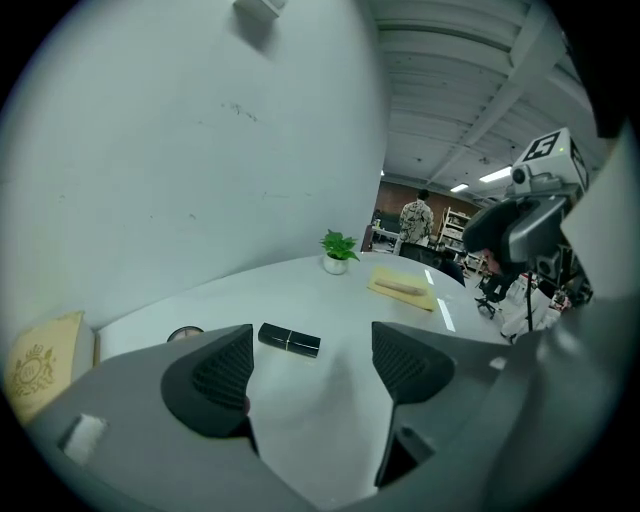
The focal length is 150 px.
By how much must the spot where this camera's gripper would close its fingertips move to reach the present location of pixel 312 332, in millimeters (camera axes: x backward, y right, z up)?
(-89, -13, -58)

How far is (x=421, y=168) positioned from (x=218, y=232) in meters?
5.121

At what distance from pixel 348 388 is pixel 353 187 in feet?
3.019

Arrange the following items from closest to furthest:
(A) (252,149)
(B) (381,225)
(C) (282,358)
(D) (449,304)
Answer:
(C) (282,358), (A) (252,149), (D) (449,304), (B) (381,225)

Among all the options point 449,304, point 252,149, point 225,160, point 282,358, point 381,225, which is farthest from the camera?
point 381,225

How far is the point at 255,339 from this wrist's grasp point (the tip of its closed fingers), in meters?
0.118

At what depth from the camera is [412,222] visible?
1.987 m

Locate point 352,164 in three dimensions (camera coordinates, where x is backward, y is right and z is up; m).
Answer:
(-0.727, 0.194, 0.479)

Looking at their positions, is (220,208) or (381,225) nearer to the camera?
(220,208)

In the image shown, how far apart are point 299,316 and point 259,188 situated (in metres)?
0.265

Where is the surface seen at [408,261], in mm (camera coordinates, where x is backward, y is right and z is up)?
(-575, 387, -32)

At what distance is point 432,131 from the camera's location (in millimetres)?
1802

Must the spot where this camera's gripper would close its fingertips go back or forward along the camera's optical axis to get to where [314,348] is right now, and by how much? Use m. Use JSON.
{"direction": "forward", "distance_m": 0.045}

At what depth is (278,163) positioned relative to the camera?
0.313 meters

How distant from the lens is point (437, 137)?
1.902m

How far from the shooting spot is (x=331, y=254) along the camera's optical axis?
0.366m

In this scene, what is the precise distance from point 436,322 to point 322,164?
0.551m

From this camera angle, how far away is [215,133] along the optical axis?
173 mm

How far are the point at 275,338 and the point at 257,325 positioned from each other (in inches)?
1.88

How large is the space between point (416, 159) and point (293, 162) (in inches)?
172.94

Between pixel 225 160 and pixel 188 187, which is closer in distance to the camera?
pixel 188 187

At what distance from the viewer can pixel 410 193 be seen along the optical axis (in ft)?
14.230

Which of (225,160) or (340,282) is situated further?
(340,282)

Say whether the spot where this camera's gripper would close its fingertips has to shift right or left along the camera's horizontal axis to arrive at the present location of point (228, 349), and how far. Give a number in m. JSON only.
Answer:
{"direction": "left", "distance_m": 0.047}

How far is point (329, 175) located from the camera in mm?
547

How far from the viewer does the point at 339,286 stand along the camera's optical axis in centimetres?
32.4

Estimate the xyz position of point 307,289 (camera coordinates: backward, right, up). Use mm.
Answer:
(-296, -18, -71)
